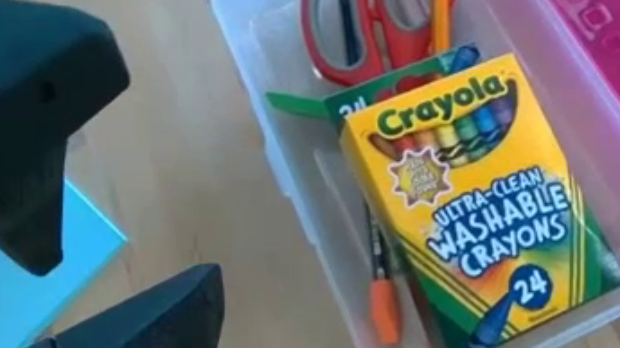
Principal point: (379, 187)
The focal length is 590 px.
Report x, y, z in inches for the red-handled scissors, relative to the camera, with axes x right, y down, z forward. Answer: (0.3, -2.7, 10.4)
